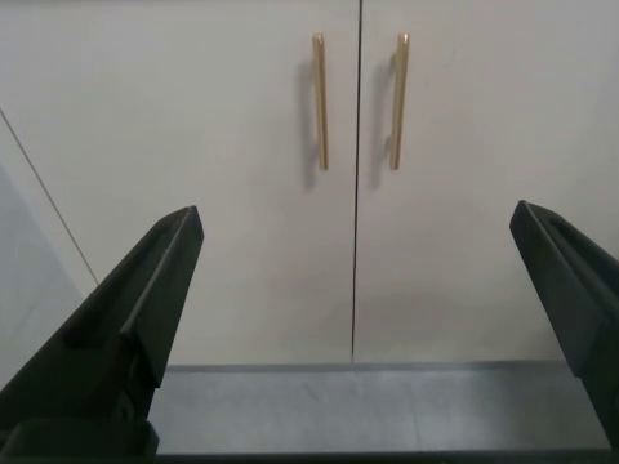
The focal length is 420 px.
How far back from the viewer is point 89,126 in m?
0.490

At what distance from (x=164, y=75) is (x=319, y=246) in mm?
293

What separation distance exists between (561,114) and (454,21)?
0.167 metres

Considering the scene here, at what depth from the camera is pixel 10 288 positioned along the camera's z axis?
1.799 feet

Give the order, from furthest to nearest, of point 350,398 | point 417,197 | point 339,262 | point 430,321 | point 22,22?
point 350,398, point 430,321, point 339,262, point 417,197, point 22,22

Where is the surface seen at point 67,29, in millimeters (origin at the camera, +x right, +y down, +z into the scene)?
(-234, -197, 419)

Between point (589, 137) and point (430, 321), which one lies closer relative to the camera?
point (589, 137)

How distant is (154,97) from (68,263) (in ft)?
1.074

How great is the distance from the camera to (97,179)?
0.537 meters

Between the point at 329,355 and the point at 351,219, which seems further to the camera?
the point at 329,355

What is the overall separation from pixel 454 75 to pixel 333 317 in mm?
432

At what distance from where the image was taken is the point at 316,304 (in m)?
0.691

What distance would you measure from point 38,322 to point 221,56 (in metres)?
0.450

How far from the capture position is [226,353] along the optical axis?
0.792 meters

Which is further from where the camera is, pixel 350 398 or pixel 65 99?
pixel 350 398

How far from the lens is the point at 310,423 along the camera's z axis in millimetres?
835

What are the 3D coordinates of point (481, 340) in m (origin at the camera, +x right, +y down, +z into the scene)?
(0.311, 0.197, 0.743)

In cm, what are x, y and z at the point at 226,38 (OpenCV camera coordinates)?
(-8.0, -18.9, 41.5)

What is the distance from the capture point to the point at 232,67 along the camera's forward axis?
43.5 centimetres

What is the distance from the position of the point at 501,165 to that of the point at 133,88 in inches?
16.74

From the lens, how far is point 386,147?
48.9 centimetres

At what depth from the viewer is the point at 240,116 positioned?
1.544 feet

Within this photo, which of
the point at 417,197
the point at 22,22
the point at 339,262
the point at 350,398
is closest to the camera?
the point at 22,22
